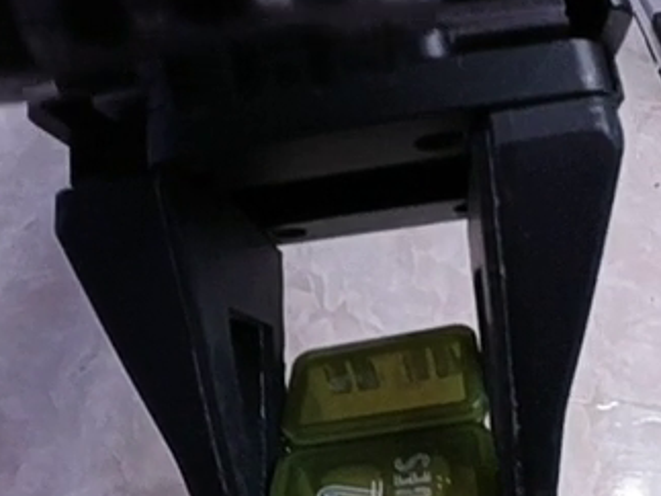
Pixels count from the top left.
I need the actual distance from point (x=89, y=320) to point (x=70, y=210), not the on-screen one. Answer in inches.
9.0 inches.
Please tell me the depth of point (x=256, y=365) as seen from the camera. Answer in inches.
5.5 inches.
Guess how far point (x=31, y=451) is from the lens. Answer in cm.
27.9 centimeters.
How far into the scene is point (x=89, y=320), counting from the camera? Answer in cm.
33.2 centimeters.
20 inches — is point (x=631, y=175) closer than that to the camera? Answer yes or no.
Yes.
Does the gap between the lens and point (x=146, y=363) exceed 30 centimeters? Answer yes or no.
No.
